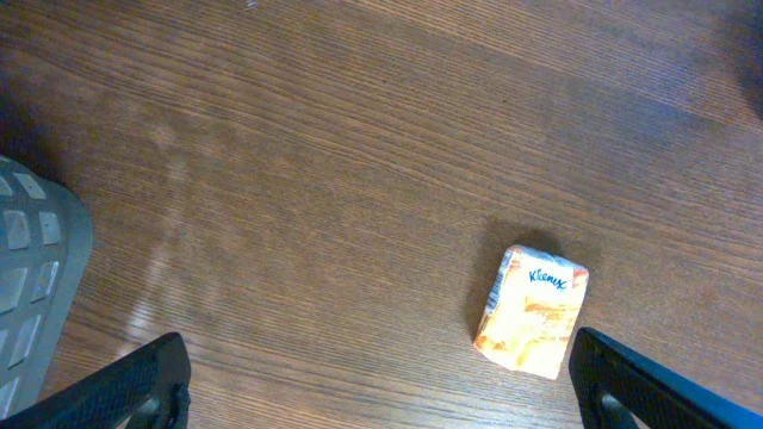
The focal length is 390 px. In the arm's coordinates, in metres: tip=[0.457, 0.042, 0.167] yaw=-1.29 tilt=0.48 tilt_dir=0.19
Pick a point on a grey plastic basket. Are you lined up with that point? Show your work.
Grey plastic basket: pixel (45, 231)
Where the gripper would land: (368, 268)
Error right in the image ≈ -0.172 m
Error up in the image ≈ 0.025 m
Image right, in the arm's axes = (cos(yaw), sin(yaw)) = (cos(-1.29), sin(-1.29)) = (0.277, -0.961)
Image up, in the arm's axes = (-sin(yaw), cos(yaw)) = (0.961, 0.277)
Move = error right · image right + error up · image up = -0.172 · (0.277, -0.961) + 0.025 · (0.961, 0.277) = (-0.024, 0.172) m
Target = tip + move = (0.457, 0.042) + (-0.024, 0.172) = (0.433, 0.214) m
Distance to move = √((-0.024)² + 0.172²) = 0.174 m
Lined up (within 0.02 m)? 0.174 ≥ 0.02, so no
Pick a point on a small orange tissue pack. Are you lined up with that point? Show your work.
Small orange tissue pack: pixel (541, 281)
Where the gripper would land: (368, 268)
Error right in the image ≈ 0.111 m
Error up in the image ≈ -0.006 m
Image right, in the arm's axes = (cos(yaw), sin(yaw)) = (cos(-1.29), sin(-1.29)) = (0.277, -0.961)
Image up, in the arm's axes = (-sin(yaw), cos(yaw)) = (0.961, 0.277)
Move = error right · image right + error up · image up = 0.111 · (0.277, -0.961) + (-0.006) · (0.961, 0.277) = (0.025, -0.108) m
Target = tip + move = (0.457, 0.042) + (0.025, -0.108) = (0.482, -0.066) m
Distance to move = √(0.025² + (-0.108)²) = 0.111 m
Lined up (within 0.02 m)? 0.111 ≥ 0.02, so no
